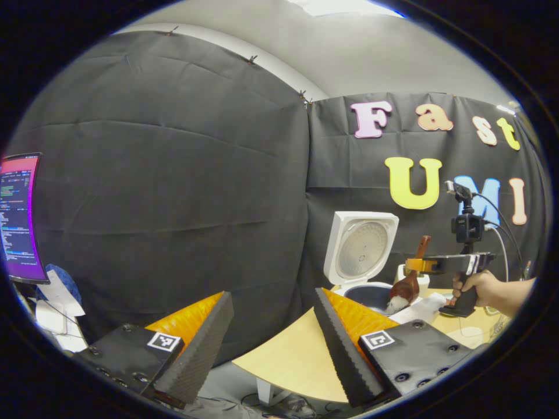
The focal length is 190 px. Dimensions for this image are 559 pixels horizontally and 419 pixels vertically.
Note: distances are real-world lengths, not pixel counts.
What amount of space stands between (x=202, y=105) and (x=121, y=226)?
654mm

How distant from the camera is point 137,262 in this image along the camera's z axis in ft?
1.609

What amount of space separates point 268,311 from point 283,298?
5.63 inches

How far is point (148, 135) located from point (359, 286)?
96.2 cm

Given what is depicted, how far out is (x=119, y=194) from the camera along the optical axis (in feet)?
1.450

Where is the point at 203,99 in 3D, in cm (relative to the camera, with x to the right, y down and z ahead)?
(-33.4, -56.6, 65.0)

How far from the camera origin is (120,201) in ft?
1.467

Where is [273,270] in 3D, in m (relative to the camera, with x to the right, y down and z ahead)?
(-0.030, 0.402, 1.029)

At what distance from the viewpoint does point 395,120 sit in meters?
0.936

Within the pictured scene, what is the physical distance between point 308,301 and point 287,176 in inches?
38.48

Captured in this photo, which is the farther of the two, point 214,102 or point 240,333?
point 240,333

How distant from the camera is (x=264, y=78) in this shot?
37.54 inches

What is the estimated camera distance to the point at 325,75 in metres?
2.232

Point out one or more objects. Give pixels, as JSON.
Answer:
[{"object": "monitor", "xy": [17, 216]}]

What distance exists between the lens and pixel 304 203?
1252 millimetres

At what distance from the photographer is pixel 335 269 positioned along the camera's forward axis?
537 mm

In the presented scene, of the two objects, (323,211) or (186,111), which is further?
(323,211)

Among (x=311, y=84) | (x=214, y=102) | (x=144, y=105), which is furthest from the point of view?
(x=311, y=84)
